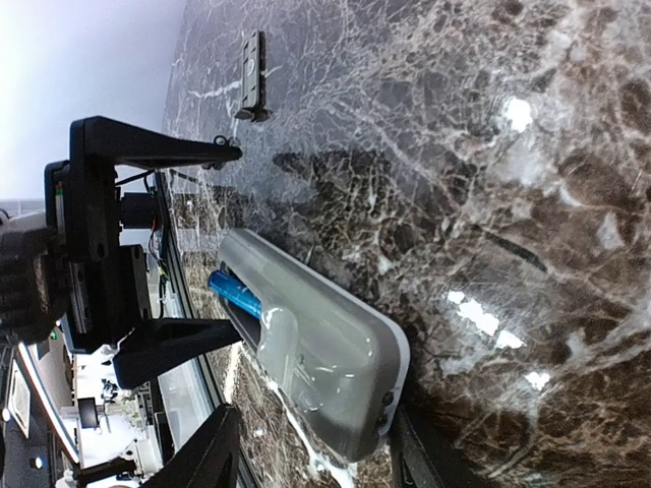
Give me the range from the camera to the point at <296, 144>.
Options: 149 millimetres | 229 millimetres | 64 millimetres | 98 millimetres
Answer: 149 millimetres
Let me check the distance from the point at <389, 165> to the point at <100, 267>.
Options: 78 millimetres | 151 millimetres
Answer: 151 millimetres
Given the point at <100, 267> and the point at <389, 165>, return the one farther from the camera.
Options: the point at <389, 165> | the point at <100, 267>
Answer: the point at <100, 267>
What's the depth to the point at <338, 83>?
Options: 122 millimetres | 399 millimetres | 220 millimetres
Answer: 122 millimetres
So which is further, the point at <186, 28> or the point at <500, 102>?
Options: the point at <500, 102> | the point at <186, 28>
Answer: the point at <186, 28>
